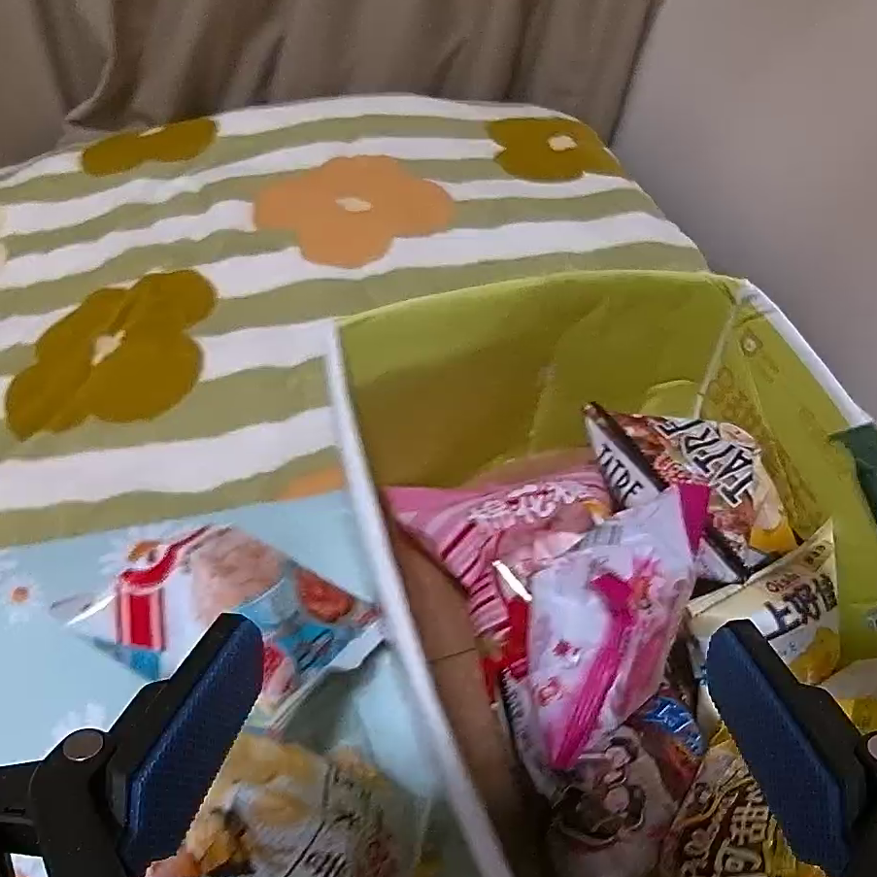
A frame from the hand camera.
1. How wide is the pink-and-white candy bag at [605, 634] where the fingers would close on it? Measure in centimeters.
Around 5.7 cm across.
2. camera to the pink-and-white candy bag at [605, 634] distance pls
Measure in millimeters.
Depth: 209 mm.
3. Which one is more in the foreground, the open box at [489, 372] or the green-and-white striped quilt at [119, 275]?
The open box is closer.
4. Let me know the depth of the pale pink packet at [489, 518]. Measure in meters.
Depth: 0.272 m.
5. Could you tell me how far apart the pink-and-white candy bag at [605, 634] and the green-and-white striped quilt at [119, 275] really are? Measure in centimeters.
About 77.2 cm, straight-line.
